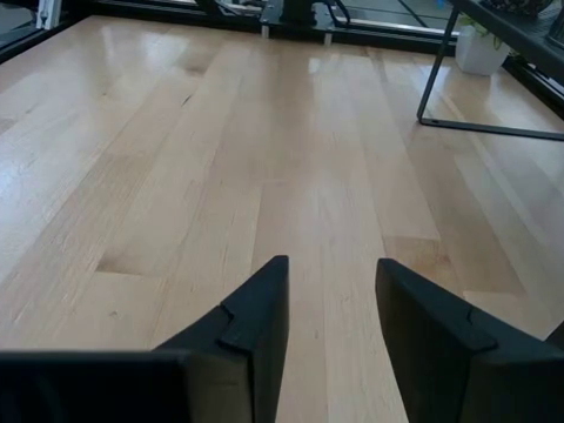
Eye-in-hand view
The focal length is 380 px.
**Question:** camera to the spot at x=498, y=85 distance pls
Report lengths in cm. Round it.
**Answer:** About 57 cm

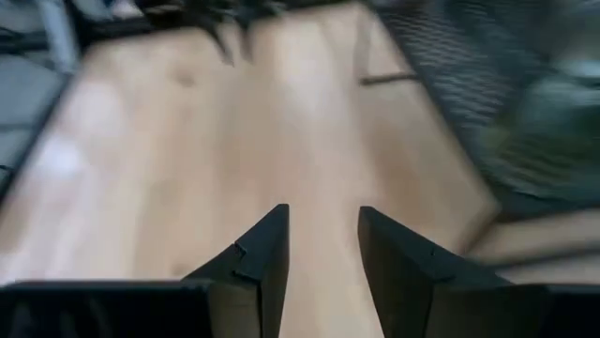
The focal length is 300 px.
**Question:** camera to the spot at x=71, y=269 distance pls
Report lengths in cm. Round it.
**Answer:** About 33 cm

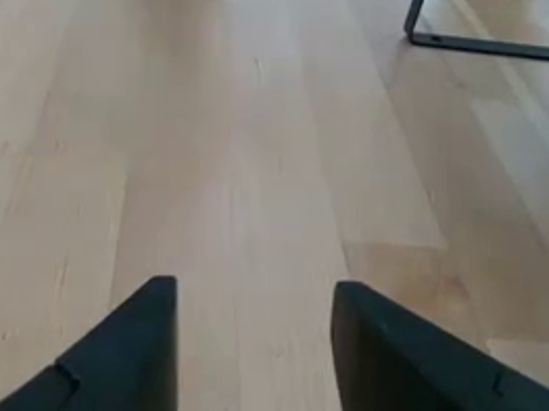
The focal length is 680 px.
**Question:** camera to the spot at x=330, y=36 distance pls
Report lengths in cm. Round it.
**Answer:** About 45 cm

